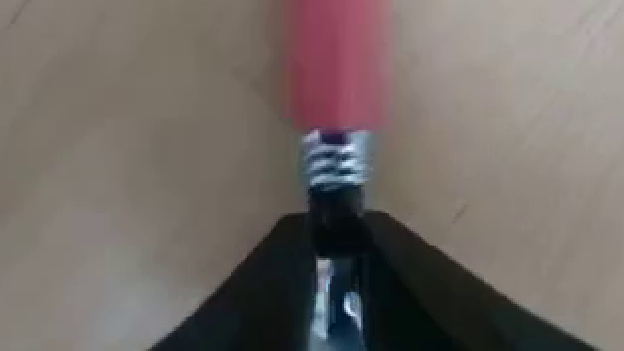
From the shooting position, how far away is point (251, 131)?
121 millimetres

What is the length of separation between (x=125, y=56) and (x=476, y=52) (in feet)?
0.217

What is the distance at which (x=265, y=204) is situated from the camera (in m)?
0.124

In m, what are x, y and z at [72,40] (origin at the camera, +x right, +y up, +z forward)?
(-0.046, 0.026, 0.116)

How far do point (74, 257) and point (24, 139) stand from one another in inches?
0.99

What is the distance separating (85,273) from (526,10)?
98 millimetres

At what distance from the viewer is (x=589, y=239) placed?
128mm

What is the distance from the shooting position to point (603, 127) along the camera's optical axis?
4.86 inches

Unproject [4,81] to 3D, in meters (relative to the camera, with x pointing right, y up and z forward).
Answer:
(-0.059, 0.018, 0.117)

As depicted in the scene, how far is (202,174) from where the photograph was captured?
12.2 centimetres

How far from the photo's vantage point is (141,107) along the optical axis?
11.9cm

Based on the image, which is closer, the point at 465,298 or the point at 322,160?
the point at 465,298

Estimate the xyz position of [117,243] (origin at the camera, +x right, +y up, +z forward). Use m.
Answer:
(-0.038, -0.013, 0.124)

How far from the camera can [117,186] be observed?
122mm

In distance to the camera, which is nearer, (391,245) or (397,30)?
(391,245)

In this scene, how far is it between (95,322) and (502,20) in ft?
0.322

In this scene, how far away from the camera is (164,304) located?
0.417 feet

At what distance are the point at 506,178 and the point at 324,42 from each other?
0.149 ft

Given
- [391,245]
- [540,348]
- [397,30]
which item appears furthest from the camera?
[397,30]

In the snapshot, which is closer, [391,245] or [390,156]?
[391,245]

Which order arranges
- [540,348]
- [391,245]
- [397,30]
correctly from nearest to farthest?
1. [540,348]
2. [391,245]
3. [397,30]

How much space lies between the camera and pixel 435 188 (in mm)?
124
